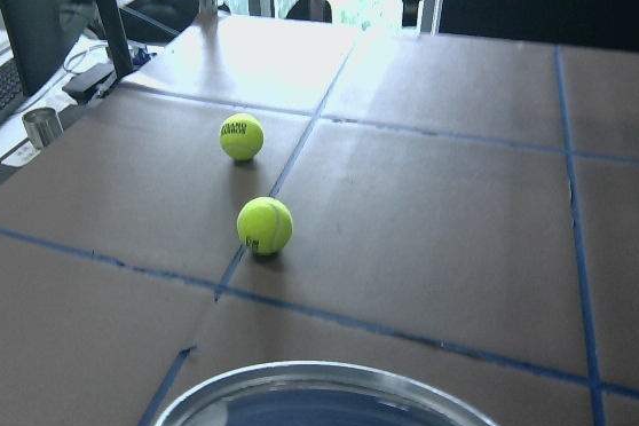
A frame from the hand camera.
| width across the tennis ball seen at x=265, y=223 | 6.6 cm |
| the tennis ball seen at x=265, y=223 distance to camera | 62.7 cm |
